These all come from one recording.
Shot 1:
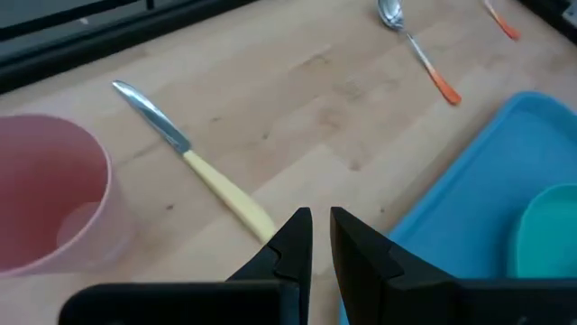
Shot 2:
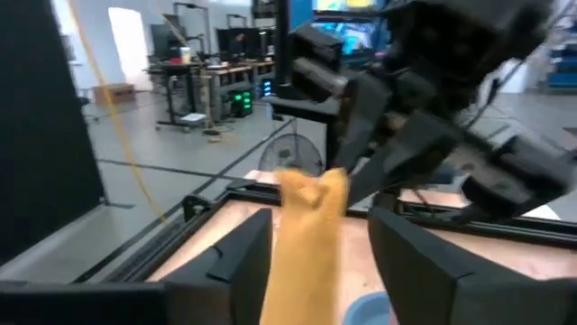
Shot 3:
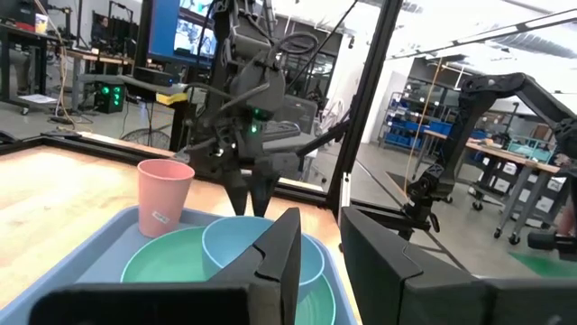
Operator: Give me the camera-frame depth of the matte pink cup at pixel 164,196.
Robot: Close to 16.7 in.
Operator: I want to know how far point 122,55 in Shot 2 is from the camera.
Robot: I'd estimate 192.0 in.
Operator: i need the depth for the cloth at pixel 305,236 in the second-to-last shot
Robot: 5.9 in, roughly.
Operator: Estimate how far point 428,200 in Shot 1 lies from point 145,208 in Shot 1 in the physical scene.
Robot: 10.2 in
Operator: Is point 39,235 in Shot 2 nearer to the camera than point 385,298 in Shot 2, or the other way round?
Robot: Point 385,298 in Shot 2, by the look of it.
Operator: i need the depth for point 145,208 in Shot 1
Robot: I'd estimate 9.6 in.
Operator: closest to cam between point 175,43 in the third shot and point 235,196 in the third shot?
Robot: Point 235,196 in the third shot, by the look of it.
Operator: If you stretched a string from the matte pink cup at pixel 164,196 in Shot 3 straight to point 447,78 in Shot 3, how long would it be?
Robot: My estimate is 265.0 in.
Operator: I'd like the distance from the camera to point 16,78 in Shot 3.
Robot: Its depth is about 163.6 in.
